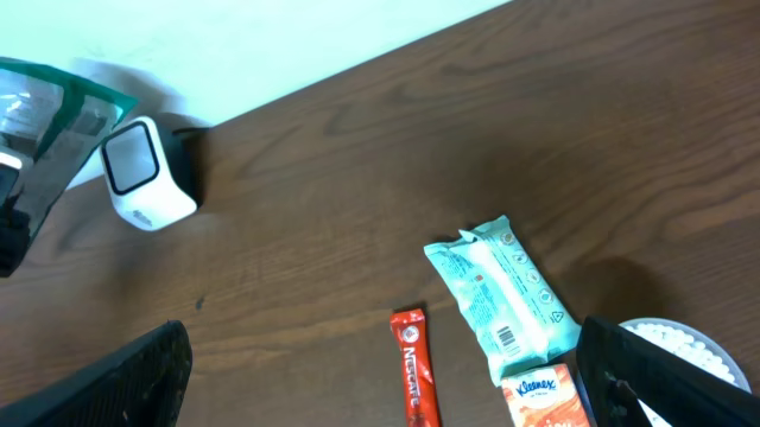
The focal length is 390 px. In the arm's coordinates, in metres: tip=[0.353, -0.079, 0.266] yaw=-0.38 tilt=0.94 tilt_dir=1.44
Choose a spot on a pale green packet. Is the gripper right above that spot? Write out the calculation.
Pale green packet: at (524, 325)
Where the gripper would land: (478, 392)
Gap right in the image ≈ 0.044 m
Gap up in the image ≈ 0.051 m
Image right, in the arm's axes = (cos(yaw), sin(yaw)) = (cos(-0.38), sin(-0.38)) = (0.929, -0.371)
Image up, in the arm's axes = (-sin(yaw), cos(yaw)) = (0.371, 0.929)
Move = gap right × image right + gap up × image up = 0.044 × (0.929, -0.371) + 0.051 × (0.371, 0.929) = (0.060, 0.031) m
Goal = tip + move = (0.353, -0.079) + (0.060, 0.031) = (0.413, -0.048) m
Distance to move = √(0.060² + 0.031²) = 0.068 m
Lined up (within 0.02 m)? 0.068 ≥ 0.02, so no
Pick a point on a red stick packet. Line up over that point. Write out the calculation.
Red stick packet: at (407, 320)
Where the gripper would land: (478, 392)
Gap right in the image ≈ -0.058 m
Gap up in the image ≈ 0.063 m
Image right, in the arm's axes = (cos(yaw), sin(yaw)) = (cos(-0.38), sin(-0.38)) = (0.929, -0.371)
Image up, in the arm's axes = (-sin(yaw), cos(yaw)) = (0.371, 0.929)
Move = gap right × image right + gap up × image up = -0.058 × (0.929, -0.371) + 0.063 × (0.371, 0.929) = (-0.031, 0.080) m
Goal = tip + move = (0.353, -0.079) + (-0.031, 0.080) = (0.322, 0.001) m
Distance to move = √((-0.031)² + 0.080²) = 0.086 m
Lined up before the move (within 0.02 m)? 0.086 ≥ 0.02, so no
